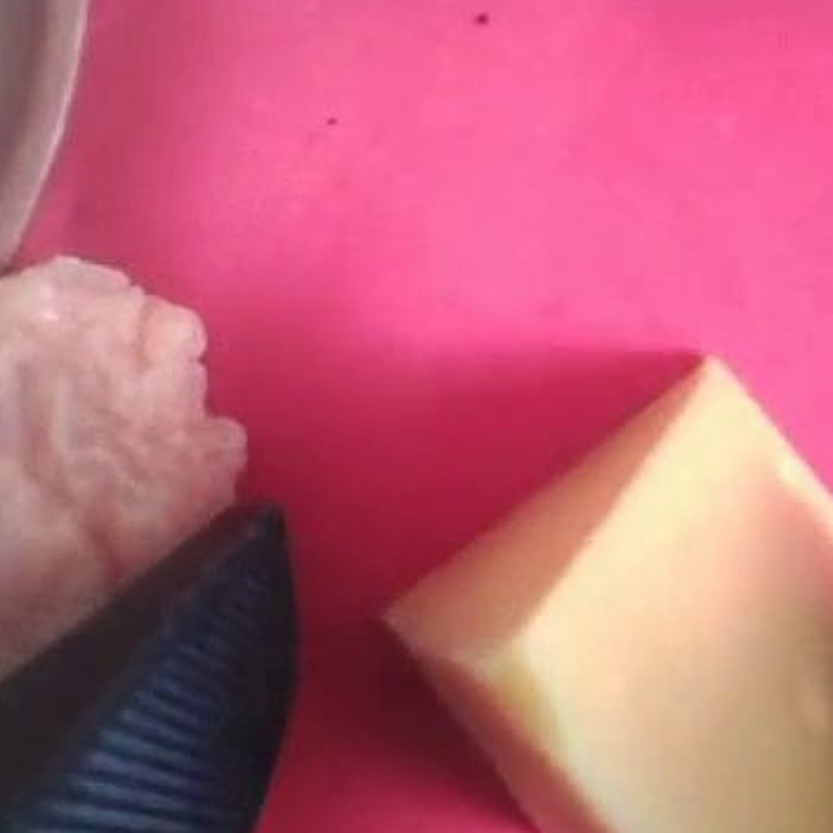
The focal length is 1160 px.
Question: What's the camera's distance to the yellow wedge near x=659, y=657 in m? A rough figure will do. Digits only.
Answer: 0.10

